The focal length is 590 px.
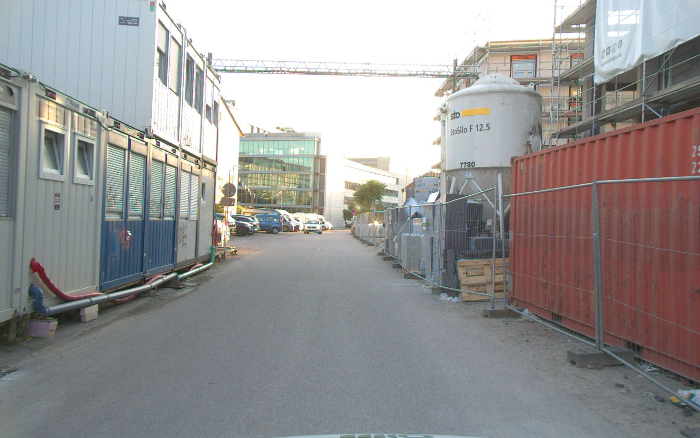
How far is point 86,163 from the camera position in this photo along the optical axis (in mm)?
8753

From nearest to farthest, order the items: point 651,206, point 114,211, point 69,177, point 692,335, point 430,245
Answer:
point 692,335 < point 651,206 < point 69,177 < point 114,211 < point 430,245

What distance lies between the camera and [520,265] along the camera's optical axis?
1029 centimetres

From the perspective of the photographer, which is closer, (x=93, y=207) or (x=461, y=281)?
(x=93, y=207)

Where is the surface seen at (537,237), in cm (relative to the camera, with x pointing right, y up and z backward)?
(299, -35, -967)

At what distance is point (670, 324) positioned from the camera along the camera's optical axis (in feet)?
20.0

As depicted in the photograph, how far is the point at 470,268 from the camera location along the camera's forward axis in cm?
1178

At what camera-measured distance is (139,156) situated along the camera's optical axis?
444 inches

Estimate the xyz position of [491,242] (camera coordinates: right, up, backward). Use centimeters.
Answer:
(294, -55, -1278)

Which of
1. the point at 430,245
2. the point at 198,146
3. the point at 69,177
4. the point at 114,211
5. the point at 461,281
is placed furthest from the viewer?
the point at 198,146

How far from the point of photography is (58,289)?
317 inches

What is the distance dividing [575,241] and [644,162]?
1.88 meters

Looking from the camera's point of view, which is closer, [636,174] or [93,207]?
[636,174]

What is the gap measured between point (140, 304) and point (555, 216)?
7646mm

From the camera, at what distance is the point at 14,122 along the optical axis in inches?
265

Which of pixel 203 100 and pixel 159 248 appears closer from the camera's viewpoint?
pixel 159 248

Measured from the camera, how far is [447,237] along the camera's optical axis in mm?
12937

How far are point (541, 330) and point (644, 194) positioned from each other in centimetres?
293

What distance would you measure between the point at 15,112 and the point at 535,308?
25.9 feet

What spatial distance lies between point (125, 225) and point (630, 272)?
8368 millimetres

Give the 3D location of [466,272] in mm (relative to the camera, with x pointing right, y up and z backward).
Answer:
(2230, -1085, -11818)

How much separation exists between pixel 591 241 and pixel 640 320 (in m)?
1.39

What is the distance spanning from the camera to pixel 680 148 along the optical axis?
6075mm
